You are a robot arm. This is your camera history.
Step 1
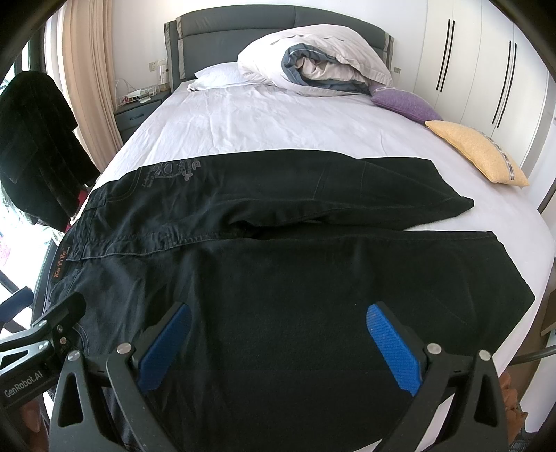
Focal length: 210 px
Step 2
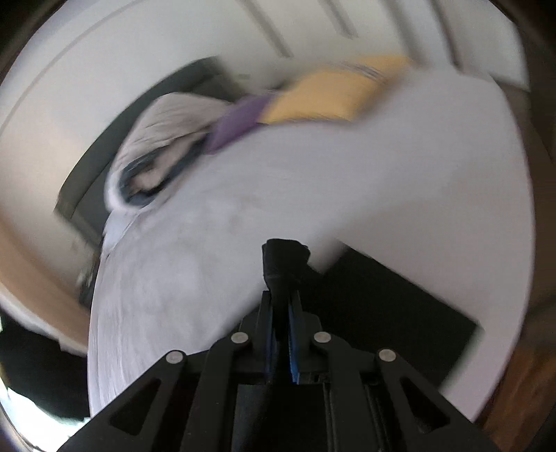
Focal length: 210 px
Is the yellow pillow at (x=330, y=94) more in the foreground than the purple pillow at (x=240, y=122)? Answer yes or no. yes
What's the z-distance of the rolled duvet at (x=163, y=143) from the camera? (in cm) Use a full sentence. The estimated depth of the rolled duvet at (x=163, y=143) from the camera is 86.7 centimetres.
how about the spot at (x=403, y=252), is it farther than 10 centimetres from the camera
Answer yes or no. yes
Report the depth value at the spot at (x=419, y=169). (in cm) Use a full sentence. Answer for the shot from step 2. Seen from the camera, the spot at (x=419, y=169) lies at a depth of 28.1 centimetres.
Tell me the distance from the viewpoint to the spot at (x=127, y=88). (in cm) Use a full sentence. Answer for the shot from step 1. The camera sees the spot at (x=127, y=88) at a depth of 135.5 centimetres.
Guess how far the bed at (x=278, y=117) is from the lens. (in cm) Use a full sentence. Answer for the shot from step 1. Seen from the camera, the bed at (x=278, y=117) lies at a depth of 55.2 centimetres.
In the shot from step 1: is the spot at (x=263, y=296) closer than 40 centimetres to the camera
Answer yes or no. yes
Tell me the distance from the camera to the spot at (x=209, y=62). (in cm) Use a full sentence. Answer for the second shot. The z-distance from the camera to the spot at (x=209, y=62) is 154.3 centimetres.
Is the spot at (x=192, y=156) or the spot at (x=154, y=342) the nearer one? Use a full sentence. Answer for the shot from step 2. In the comparison between the spot at (x=192, y=156) and the spot at (x=154, y=342), the closer to the camera is the spot at (x=154, y=342).
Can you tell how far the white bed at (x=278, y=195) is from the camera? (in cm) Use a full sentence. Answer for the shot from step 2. Judging by eye, the white bed at (x=278, y=195) is 42.4 centimetres from the camera.
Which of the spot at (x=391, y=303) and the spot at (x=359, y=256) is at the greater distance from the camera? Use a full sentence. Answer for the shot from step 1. Measured from the camera, the farther of the spot at (x=391, y=303) and the spot at (x=359, y=256) is the spot at (x=359, y=256).
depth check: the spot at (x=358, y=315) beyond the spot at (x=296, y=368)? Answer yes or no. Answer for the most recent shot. yes
